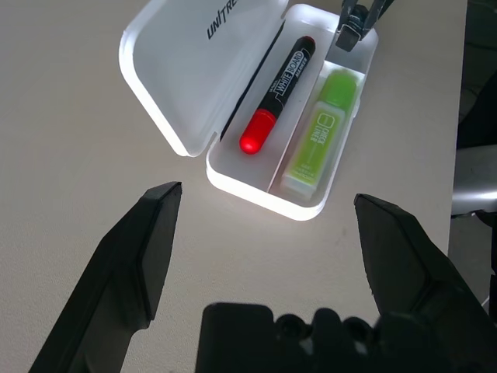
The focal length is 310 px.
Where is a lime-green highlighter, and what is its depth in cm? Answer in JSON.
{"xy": [303, 174], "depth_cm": 20.7}
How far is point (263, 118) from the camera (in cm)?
22.2
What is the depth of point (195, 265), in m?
0.187
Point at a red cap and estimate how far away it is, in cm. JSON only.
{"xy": [262, 120], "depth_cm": 22.1}
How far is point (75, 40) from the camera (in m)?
0.276
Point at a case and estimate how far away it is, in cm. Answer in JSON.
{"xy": [200, 61], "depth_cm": 19.4}
